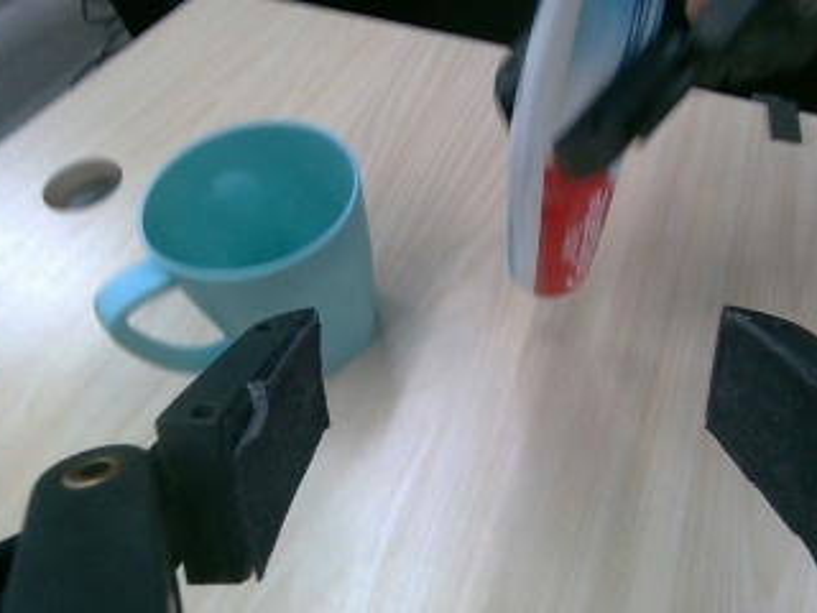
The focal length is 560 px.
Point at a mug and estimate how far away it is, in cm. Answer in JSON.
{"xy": [254, 223], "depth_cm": 27.4}
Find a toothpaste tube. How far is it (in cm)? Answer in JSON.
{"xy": [591, 31], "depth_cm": 13.1}
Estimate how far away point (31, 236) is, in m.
0.342
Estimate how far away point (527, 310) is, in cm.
30.7
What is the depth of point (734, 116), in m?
0.392
